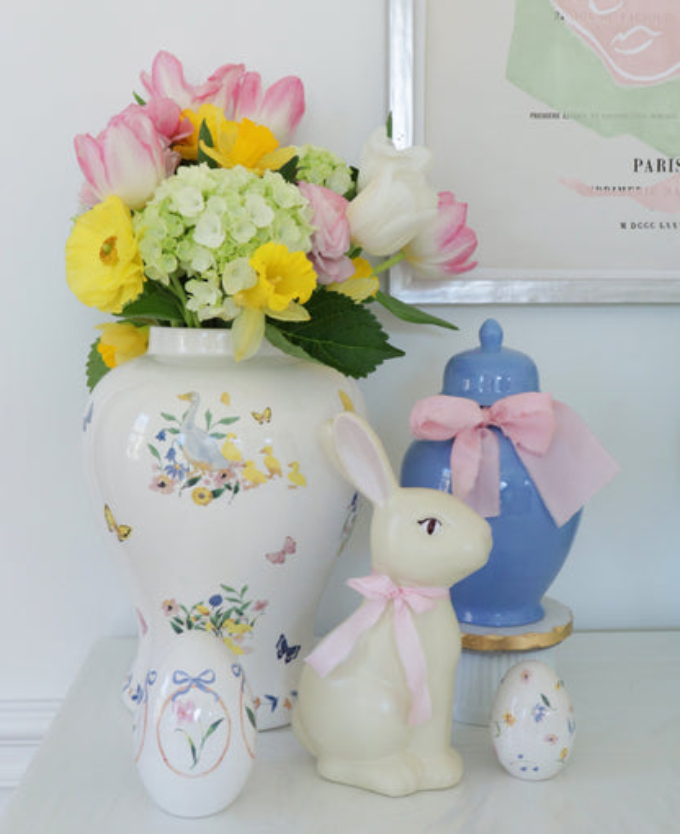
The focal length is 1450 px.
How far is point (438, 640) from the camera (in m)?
1.069
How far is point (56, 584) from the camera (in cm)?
139.2
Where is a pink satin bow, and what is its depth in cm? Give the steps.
Pixel: (532, 442)
Endpoints: (411, 419), (613, 475)
Apparent size = sqrt((613 - 411)**2 + (475 - 419)**2) = 210 px
Real size ~ 16.8 cm
Distance from the camera = focal length * real size / apparent size = 1450 * 16.8 / 210 = 116.0 cm
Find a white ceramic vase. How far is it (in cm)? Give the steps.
Pixel: (221, 501)
Endpoints: (192, 331), (260, 726)
Apparent size = sqrt((260 - 192)**2 + (726 - 331)**2) = 401 px
Real size ~ 31.0 cm
Distance from the camera = focal length * real size / apparent size = 1450 * 31.0 / 401 = 112.1 cm
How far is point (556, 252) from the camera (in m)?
1.353
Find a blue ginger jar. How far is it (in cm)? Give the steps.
Pixel: (518, 493)
Endpoints: (483, 326), (518, 623)
Apparent size = sqrt((518 - 483)**2 + (623 - 326)**2) = 299 px
Real size ~ 24.4 cm
Distance from the camera = focal length * real size / apparent size = 1450 * 24.4 / 299 = 118.3 cm
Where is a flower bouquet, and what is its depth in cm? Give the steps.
Pixel: (249, 226)
Endpoints: (82, 197), (471, 262)
Apparent size = sqrt((471 - 82)**2 + (262 - 197)**2) = 394 px
Real size ~ 31.0 cm
Distance from the camera = focal length * real size / apparent size = 1450 * 31.0 / 394 = 114.1 cm
